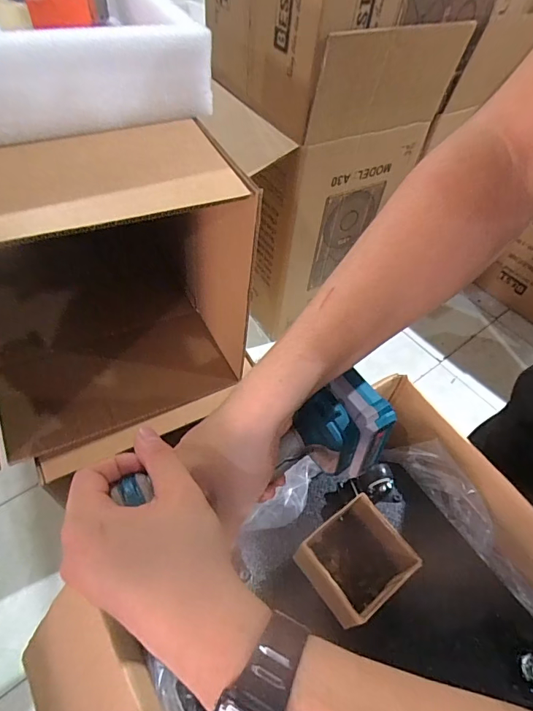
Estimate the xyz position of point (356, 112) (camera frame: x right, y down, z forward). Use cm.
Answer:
(20.6, -55.1, 95.6)

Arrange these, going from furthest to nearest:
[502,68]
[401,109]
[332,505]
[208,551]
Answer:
[502,68]
[401,109]
[332,505]
[208,551]

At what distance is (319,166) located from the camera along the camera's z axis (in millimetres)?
1030

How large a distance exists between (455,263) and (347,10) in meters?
0.819

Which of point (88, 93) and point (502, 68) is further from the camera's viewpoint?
point (502, 68)

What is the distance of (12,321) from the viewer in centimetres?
90.4

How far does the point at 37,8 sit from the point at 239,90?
0.570m

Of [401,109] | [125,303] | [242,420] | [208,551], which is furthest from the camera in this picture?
[401,109]

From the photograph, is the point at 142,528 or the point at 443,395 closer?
the point at 142,528

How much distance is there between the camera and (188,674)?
7.66 inches

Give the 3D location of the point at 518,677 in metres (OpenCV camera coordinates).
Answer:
(0.273, 0.351, 0.433)

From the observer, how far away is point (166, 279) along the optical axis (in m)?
0.960

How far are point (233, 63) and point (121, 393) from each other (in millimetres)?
855

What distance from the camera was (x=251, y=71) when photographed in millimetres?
1007

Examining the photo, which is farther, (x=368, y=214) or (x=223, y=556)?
(x=368, y=214)

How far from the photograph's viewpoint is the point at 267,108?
3.299 feet

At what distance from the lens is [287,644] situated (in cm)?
18.7

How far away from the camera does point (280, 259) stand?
1.302 meters

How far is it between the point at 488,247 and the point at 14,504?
1193 millimetres

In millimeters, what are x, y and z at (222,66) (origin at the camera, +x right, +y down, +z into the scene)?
(-110, -725, 1069)

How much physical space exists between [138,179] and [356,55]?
57.1cm

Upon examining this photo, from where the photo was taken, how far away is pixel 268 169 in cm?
101.1

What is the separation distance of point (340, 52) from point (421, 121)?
0.420 m
